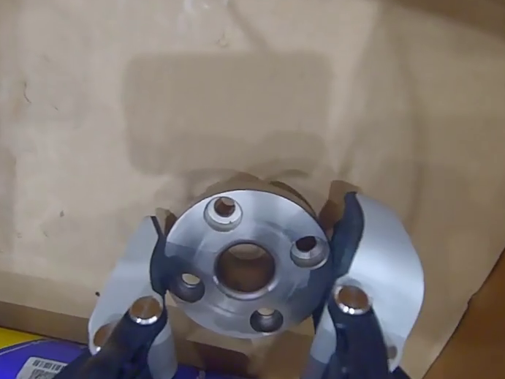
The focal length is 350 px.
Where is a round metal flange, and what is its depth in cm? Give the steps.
Pixel: (245, 268)
Edges: (174, 269), (329, 256)
Apparent size = √((329 - 174)² + (269 - 256)²) = 156 px
Real size ≈ 4.7 cm
Distance from the camera = focal length × real size / apparent size = 350 × 4.7 / 156 = 10.5 cm
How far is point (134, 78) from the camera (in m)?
0.114
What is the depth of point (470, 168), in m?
0.118
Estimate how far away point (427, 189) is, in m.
0.122
